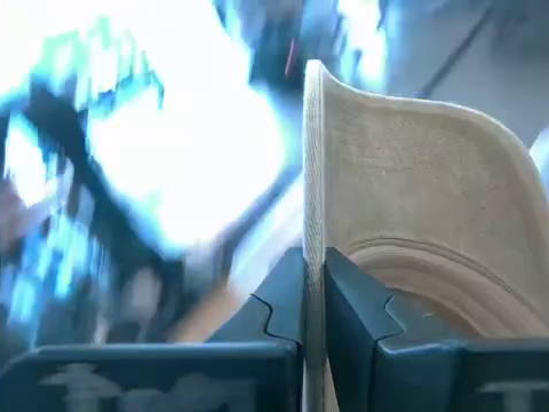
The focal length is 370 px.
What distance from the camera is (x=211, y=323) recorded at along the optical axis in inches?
25.06

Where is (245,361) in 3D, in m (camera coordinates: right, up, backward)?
(-0.003, -0.015, -0.035)

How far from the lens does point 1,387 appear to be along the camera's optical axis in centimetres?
3.4

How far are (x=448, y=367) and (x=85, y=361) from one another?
0.118 feet

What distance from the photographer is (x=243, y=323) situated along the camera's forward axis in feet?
0.211

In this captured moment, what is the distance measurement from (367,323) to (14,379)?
50 millimetres

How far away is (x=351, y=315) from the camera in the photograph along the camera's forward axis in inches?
2.73

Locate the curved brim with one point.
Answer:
(445,195)

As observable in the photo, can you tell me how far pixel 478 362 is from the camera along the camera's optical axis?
0.112ft

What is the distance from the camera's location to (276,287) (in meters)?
0.078

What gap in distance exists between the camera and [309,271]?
0.300 feet

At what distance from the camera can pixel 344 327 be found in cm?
7.5

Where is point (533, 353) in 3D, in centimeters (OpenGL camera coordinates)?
(2.5, -1.4, -3.5)
